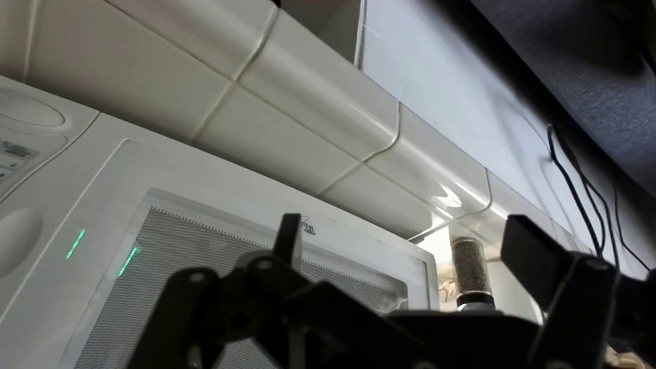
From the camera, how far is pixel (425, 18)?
It's roughly 60.5 cm from the lens.
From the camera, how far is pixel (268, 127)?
It's roughly 36.6 cm from the lens.
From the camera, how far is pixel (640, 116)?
It's roughly 71.2 cm from the lens.
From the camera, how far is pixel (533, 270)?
It's roughly 13.6 cm from the lens.
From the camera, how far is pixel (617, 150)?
It's roughly 78.7 cm from the lens.
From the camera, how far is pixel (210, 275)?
It's roughly 10.8 cm from the lens.
